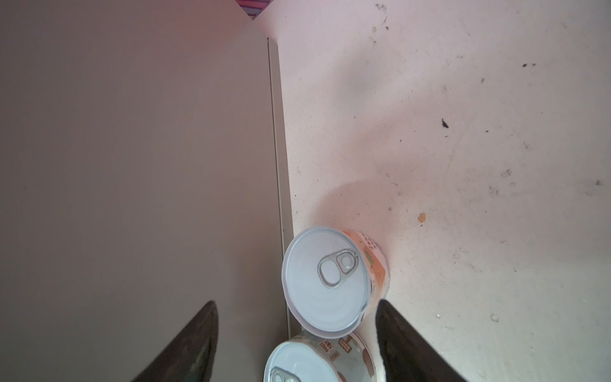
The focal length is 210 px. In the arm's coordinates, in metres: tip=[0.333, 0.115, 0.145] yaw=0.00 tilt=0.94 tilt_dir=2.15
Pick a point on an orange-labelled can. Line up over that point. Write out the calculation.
Orange-labelled can: pixel (325, 281)
Where the gripper would land: (352, 290)
Offset right in the picture ≈ -0.020 m
Offset up in the picture ≈ 0.005 m
Picture right, in the arm's axes = (cos(yaw), sin(yaw)) = (cos(0.00), sin(0.00)) = (1.000, 0.000)
Picture up, in the arm's axes = (-sin(yaw), cos(yaw)) = (0.000, 1.000)
Move = offset right * picture right + offset up * picture up = -0.020 * (1.000, 0.000) + 0.005 * (0.000, 1.000) = (-0.020, 0.005) m
Target = tip + move = (0.333, 0.115) + (-0.020, 0.005) = (0.313, 0.120) m
Distance to move = sqrt((-0.020)^2 + 0.005^2) = 0.021 m
Lined up before moving (within 0.02 m)? 0.021 >= 0.02, so no
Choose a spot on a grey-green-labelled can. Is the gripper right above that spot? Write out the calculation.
Grey-green-labelled can: pixel (307, 364)
Where the gripper would land: (352, 290)
Offset right in the picture ≈ -0.040 m
Offset up in the picture ≈ -0.051 m
Picture right, in the arm's axes = (cos(yaw), sin(yaw)) = (cos(0.00), sin(0.00)) = (1.000, 0.000)
Picture up, in the arm's axes = (-sin(yaw), cos(yaw)) = (0.000, 1.000)
Move = offset right * picture right + offset up * picture up = -0.040 * (1.000, 0.000) + (-0.051) * (0.000, 1.000) = (-0.040, -0.051) m
Target = tip + move = (0.333, 0.115) + (-0.040, -0.051) = (0.293, 0.064) m
Distance to move = sqrt((-0.040)^2 + (-0.051)^2) = 0.065 m
Lined up (within 0.02 m)? 0.065 >= 0.02, so no
